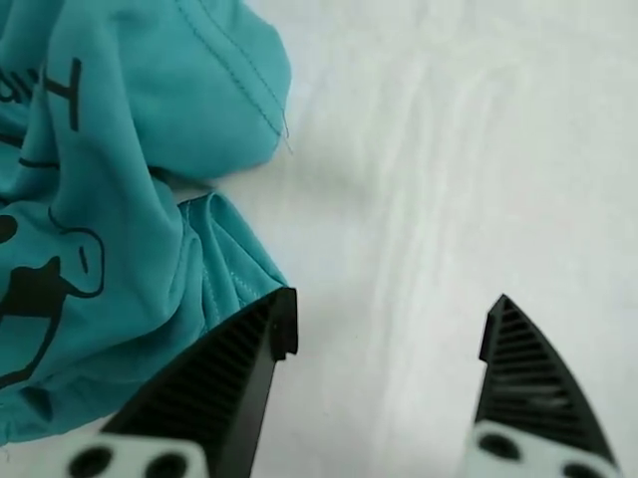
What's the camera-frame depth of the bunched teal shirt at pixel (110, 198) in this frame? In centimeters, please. 13.4 centimetres
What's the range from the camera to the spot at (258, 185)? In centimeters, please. 16.9 centimetres
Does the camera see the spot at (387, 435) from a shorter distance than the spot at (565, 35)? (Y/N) N
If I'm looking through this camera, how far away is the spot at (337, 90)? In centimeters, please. 15.8 centimetres
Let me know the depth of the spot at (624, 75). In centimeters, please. 14.8 centimetres
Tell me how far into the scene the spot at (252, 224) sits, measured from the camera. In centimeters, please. 17.4 centimetres
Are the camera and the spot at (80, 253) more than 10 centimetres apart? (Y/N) Y
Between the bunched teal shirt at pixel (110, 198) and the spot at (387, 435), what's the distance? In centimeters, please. 14.3 centimetres
